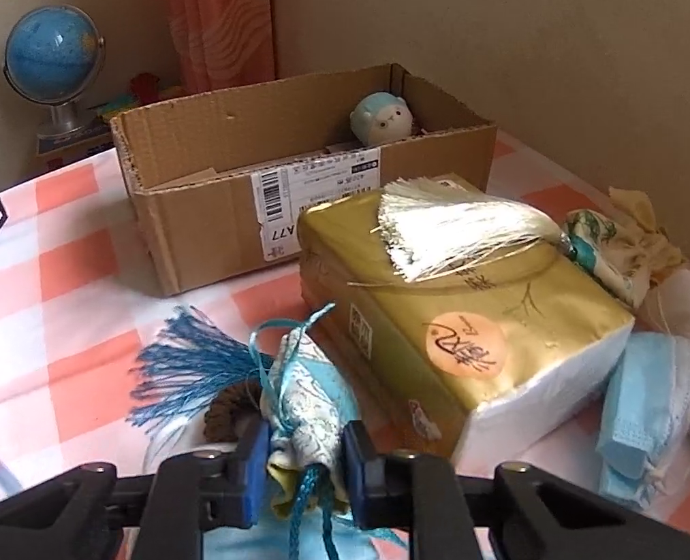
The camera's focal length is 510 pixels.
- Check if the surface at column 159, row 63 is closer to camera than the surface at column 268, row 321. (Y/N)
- N
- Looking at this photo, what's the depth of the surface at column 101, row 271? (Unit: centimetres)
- Approx. 29.6 centimetres
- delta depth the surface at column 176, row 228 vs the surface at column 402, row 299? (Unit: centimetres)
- Approx. 5.7 centimetres
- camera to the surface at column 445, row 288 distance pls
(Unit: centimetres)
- Approx. 19.4 centimetres
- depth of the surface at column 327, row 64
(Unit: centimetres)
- Approx. 72.1 centimetres
